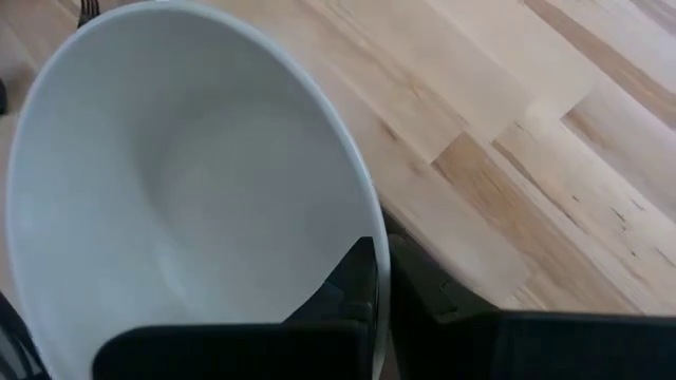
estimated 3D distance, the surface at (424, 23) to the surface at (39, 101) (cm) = 25
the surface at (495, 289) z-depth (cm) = 27
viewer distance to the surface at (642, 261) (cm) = 25
